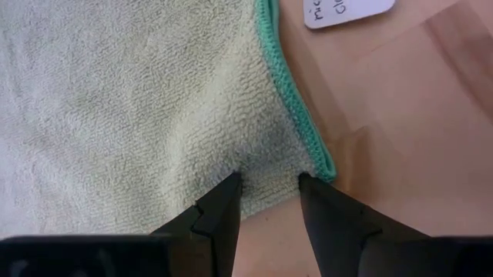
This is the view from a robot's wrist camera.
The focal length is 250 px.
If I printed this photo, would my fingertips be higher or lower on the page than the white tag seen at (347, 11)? lower
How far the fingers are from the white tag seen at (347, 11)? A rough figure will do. 0.08 m
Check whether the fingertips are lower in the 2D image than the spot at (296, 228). no
